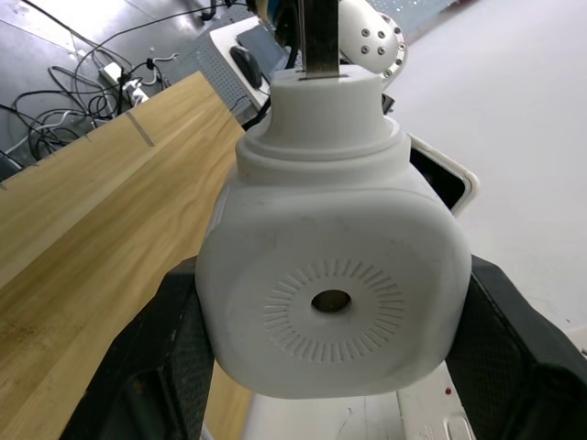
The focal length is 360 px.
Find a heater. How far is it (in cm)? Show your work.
Pixel: (329, 274)
Edges: (203, 239), (459, 225)
Size in the image = √((459 - 203)² + (239 - 225)²) = 256 px
Actual size ≈ 5.0 cm
Depth = focal length · actual size / size in the image = 360 · 5.0 / 256 = 7.0 cm
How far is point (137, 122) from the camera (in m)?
0.43
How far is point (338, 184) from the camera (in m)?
0.07
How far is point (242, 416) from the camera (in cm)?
39.6
